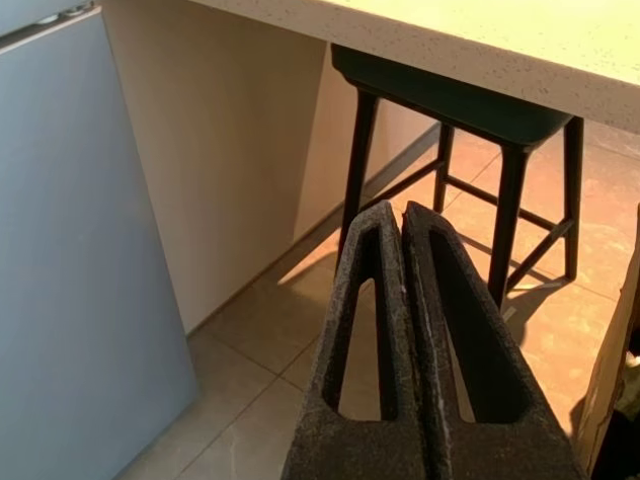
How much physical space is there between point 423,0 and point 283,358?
2.775ft

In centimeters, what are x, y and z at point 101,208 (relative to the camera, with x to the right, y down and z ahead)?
(-28.6, -4.2, 86.8)

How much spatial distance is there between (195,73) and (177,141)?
11.0cm

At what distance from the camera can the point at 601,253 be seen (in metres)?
1.481

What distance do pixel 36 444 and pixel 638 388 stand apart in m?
0.951

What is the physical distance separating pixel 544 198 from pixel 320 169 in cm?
62.7

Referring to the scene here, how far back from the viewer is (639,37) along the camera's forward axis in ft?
1.742

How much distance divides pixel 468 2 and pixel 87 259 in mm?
586

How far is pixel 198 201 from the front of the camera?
1131mm

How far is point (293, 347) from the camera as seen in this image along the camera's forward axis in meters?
1.308

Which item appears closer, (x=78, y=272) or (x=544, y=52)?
(x=544, y=52)

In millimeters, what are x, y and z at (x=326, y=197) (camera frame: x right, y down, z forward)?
(18, -94, 1451)

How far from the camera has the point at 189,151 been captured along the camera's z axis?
3.508ft

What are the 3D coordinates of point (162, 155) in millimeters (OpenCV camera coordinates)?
(-244, -133, 1030)

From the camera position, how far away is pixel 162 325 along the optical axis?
105.5 cm

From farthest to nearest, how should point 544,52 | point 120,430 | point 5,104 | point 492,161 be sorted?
point 492,161
point 120,430
point 5,104
point 544,52

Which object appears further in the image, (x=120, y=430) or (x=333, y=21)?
(x=120, y=430)

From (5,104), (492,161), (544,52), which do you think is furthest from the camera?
(492,161)

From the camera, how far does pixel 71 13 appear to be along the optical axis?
29.23 inches

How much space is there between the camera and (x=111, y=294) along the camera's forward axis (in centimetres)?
94.2

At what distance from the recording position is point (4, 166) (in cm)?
73.9

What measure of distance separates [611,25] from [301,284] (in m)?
0.967

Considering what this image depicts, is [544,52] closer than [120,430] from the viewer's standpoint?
Yes
